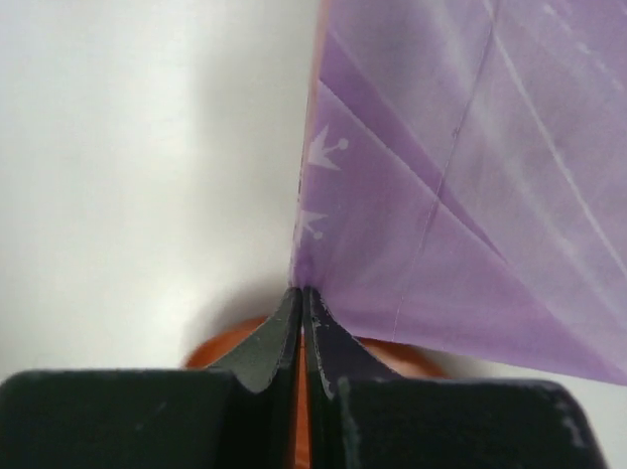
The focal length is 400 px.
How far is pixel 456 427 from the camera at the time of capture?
0.031 meters

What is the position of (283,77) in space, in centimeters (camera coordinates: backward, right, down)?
(-12.5, -0.9, -5.0)

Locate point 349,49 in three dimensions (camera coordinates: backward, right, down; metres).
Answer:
(-0.116, 0.011, -0.054)

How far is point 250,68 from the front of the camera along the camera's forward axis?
4.95 inches

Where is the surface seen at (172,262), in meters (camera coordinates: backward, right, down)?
(-0.184, -0.066, 0.013)

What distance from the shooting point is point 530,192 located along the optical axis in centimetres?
12.8

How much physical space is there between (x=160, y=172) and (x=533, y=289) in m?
0.150

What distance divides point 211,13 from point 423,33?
0.064 metres

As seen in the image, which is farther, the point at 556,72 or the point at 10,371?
the point at 10,371

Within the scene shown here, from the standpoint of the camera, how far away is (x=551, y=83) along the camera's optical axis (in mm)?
110

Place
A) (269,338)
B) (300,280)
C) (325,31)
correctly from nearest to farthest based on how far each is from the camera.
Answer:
1. (269,338)
2. (325,31)
3. (300,280)

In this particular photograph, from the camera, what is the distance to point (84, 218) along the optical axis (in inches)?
7.15

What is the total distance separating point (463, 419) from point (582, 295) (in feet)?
0.466

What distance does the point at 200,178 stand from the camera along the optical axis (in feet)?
0.503

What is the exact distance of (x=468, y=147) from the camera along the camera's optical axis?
0.125 metres

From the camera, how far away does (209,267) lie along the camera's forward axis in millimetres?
180

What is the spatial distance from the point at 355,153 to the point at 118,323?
17.2 centimetres

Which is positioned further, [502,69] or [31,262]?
[31,262]

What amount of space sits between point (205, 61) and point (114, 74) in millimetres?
36

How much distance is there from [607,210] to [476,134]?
5.0 centimetres

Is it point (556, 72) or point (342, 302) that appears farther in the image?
point (342, 302)

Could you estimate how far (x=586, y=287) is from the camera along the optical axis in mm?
142

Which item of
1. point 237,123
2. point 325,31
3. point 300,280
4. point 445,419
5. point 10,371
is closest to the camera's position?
point 445,419
